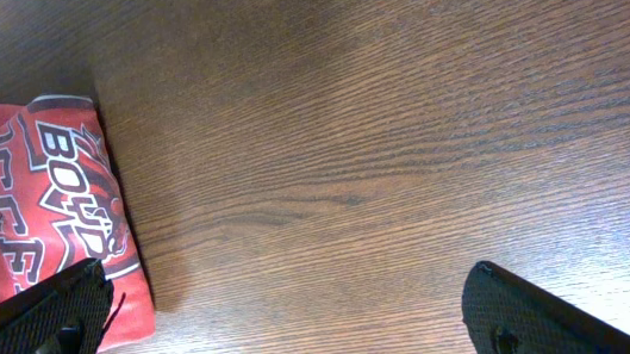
Only counting the approach direction, the cloth near (x=20, y=151) is forward of the fingertip plane by 17.3 cm.
The cloth near (x=20, y=151) is positioned to the gripper's left.
